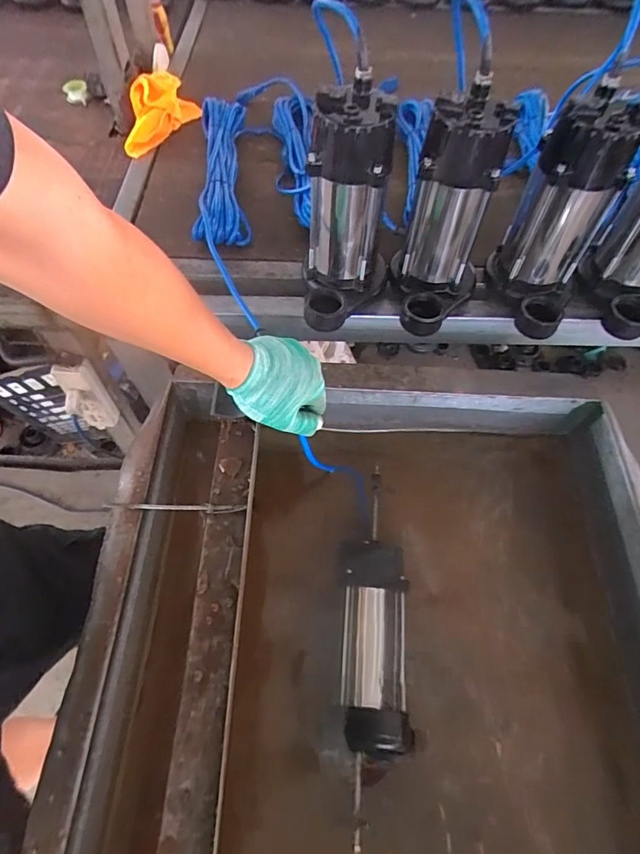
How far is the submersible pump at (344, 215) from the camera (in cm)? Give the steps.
Opposite edges: (356, 68), (339, 327)
Actual size ≈ 32.1 cm
Size in the image = √((356 − 339)² + (327 − 68)²) = 260 px
Focal length ≈ 450 px
Depth = focal length × actual size ÷ size in the image = 450 × 32.1 ÷ 260 = 55.6 cm
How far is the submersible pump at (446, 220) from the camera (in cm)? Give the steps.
Opposite edges: (480, 70), (414, 336)
Actual size ≈ 33.4 cm
Size in the image = √((480 − 414)² + (336 − 70)²) = 274 px
Depth = focal length × actual size ÷ size in the image = 450 × 33.4 ÷ 274 = 54.9 cm
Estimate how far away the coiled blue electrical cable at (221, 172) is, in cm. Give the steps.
Opposite edges: (227, 101), (220, 246)
Actual size ≈ 23.6 cm
Size in the image = √((227 − 220)² + (246 − 101)²) = 145 px
Depth = focal length × actual size ÷ size in the image = 450 × 23.6 ÷ 145 = 73.2 cm
